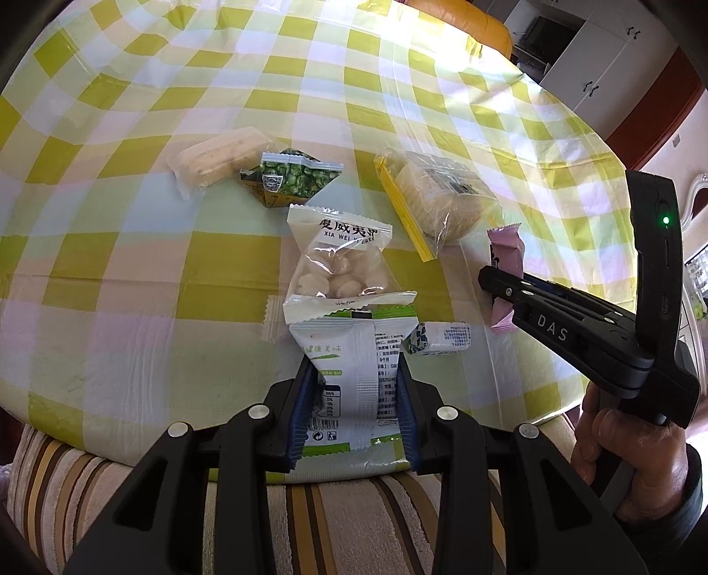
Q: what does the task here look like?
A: it looks like someone is using hand-held grippers to pick up or sort packaged snacks on a table.
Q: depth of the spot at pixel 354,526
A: 3.4 inches
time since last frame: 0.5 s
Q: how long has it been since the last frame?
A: 0.5 s
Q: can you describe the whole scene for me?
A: several wrapped snacks are spread out on a table with a yellow, green and white checked cover. Black gripper jaws at the bottom are around a white and green packet, and a hand on the right holds another black gripper marked das. There's a striped fabric surface along the bottom and some white cabinets in the top right.
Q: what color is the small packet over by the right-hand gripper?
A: it's pink.
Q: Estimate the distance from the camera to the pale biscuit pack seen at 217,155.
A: 6.1 inches
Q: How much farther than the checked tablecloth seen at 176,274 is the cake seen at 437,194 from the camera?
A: 1.3 inches
